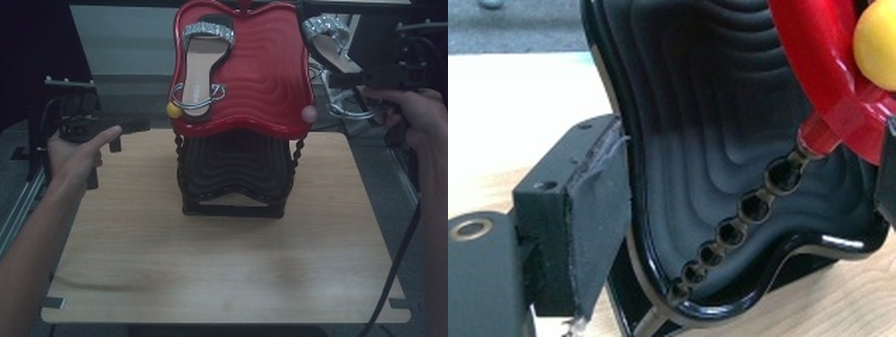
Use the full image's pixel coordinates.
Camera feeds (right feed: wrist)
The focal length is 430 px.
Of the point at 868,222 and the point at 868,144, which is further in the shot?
the point at 868,222

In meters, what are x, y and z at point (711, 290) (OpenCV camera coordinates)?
(0.030, 0.090, 0.322)

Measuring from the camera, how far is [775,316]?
439 mm

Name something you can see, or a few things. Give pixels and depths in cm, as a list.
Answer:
- black tray [724, 142]: 35.9 cm

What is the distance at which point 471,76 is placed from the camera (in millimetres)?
482

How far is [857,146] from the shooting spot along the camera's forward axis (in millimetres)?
151

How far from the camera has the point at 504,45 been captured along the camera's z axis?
4.547ft

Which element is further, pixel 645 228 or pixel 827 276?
pixel 827 276

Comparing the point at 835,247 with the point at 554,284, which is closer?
the point at 554,284

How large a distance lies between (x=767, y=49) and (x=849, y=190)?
0.528 ft

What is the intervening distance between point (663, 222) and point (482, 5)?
1380 mm

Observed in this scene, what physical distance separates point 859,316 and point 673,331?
0.732 ft

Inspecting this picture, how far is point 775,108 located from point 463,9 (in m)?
1.339

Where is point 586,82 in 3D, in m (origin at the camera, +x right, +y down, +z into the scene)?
(-0.101, -0.104, 0.532)

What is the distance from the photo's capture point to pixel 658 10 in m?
0.340

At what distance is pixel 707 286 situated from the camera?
0.322m

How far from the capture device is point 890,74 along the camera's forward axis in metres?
0.126

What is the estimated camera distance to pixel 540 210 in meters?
0.076
